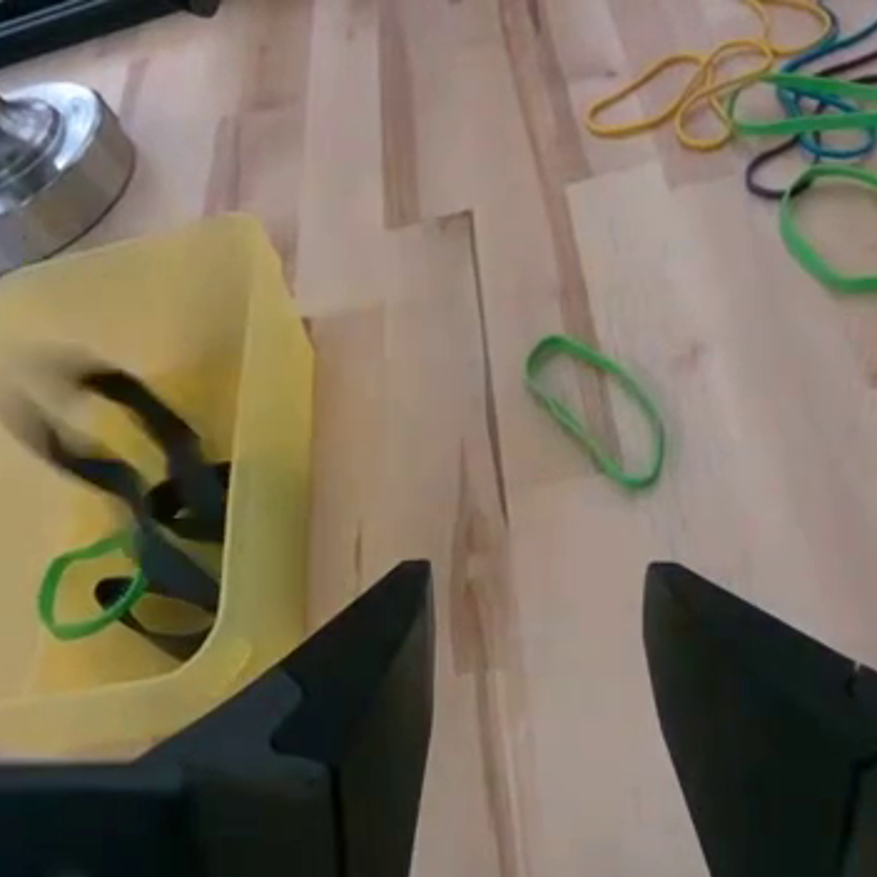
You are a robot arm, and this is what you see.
> what sideways move puts the gripper in line with the shallow yellow plastic bin at 170,307? Tell me briefly.
Probably 5.4 in left.
> Determine if the end effector, advanced 20 in along its pointing direction, would still be short of the shallow yellow plastic bin at 170,307. Write 1 for yes and 0 for no.
0
